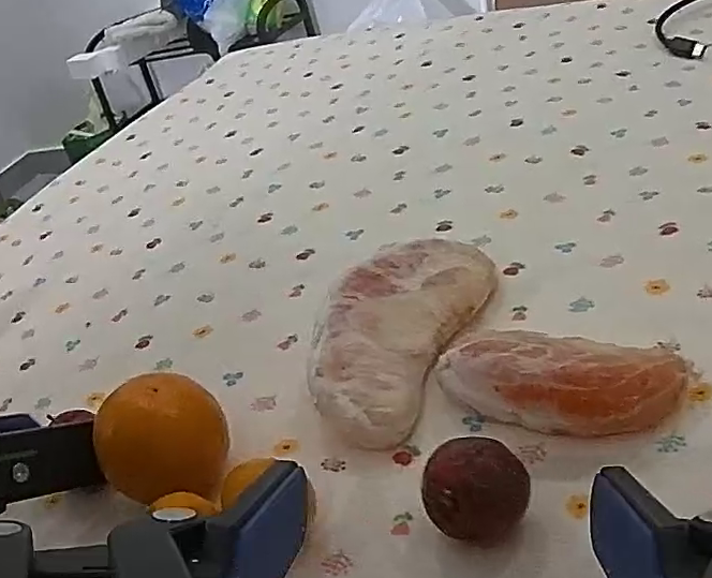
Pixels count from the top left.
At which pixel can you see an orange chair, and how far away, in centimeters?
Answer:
I can't tell, because I don't see any orange chair.
Where in the image do you see a dark red fruit, and how far from the camera (in centimeters)?
Answer:
x=475, y=487, 18.1 centimeters
